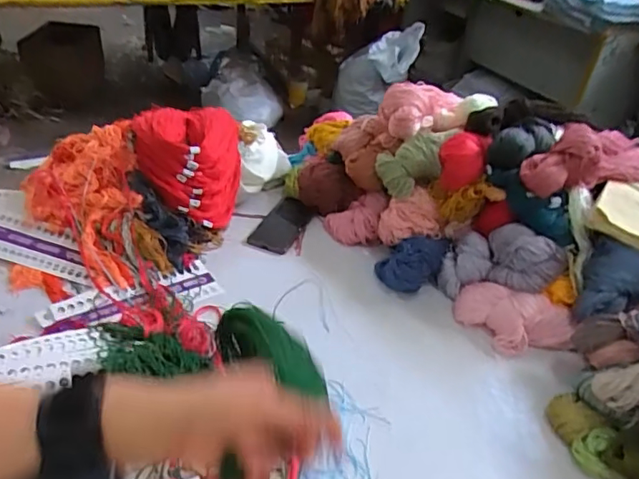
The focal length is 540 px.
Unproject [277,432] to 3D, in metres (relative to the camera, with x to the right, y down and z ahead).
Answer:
(-0.027, 0.122, 0.331)

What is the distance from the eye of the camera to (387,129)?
0.981 m

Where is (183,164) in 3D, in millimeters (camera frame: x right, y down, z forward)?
(-225, -122, 888)

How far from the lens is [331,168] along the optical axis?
3.406 feet

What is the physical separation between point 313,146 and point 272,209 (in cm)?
17.3

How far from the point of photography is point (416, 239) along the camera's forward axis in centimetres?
86.8

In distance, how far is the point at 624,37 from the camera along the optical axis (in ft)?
7.075

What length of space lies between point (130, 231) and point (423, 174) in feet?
1.594

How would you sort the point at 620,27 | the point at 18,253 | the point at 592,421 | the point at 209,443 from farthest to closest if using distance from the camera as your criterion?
1. the point at 620,27
2. the point at 18,253
3. the point at 592,421
4. the point at 209,443

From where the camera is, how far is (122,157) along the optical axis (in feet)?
3.095

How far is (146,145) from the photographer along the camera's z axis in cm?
92.8

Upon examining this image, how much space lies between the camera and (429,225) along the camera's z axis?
0.881 meters

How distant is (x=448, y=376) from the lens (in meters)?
0.750

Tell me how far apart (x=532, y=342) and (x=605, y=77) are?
1.818 metres

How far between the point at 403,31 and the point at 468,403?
2165mm

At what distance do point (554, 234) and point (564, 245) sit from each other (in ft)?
0.073

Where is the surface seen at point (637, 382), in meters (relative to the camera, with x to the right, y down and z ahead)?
(0.367, 0.166, 0.638)

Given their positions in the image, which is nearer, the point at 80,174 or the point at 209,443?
the point at 209,443

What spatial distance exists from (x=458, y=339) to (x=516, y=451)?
193mm

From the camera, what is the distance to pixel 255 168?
3.313 feet

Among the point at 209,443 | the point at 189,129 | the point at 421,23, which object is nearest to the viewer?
the point at 209,443

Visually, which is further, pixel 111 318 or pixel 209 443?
pixel 111 318
